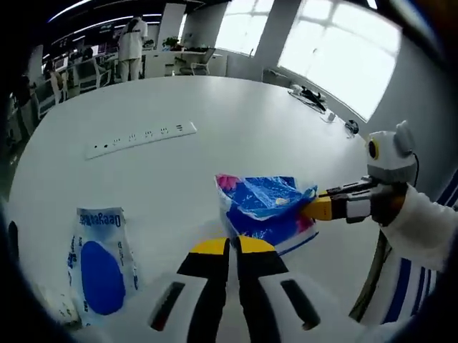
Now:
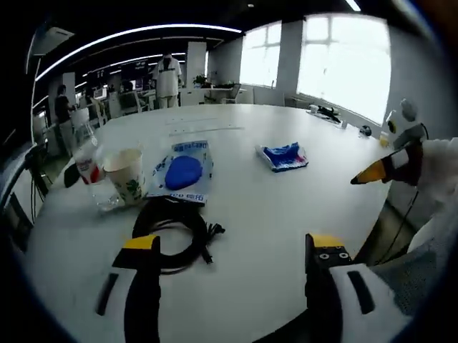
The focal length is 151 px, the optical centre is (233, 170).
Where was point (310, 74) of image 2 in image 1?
[297, 50]
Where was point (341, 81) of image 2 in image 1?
[331, 66]
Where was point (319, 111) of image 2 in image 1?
[303, 93]
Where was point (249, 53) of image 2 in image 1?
[231, 18]
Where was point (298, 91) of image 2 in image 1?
[279, 65]
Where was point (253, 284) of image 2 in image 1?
out of view
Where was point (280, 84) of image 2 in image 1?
[259, 54]
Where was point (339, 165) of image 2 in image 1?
hidden
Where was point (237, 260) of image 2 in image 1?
out of view
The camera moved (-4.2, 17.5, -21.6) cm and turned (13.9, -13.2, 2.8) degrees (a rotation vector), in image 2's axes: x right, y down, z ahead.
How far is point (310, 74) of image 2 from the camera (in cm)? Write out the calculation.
Same point in image 1: (297, 50)
Lens distortion: too large to triangulate
Depth by eye ≈ 209.3 cm
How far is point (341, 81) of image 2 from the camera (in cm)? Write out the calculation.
Same point in image 1: (331, 66)
Lens distortion: too large to triangulate
Depth by eye ≈ 162.4 cm
